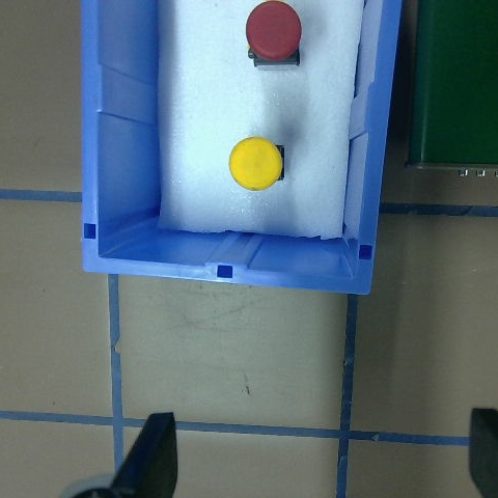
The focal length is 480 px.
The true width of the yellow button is 37 millimetres.
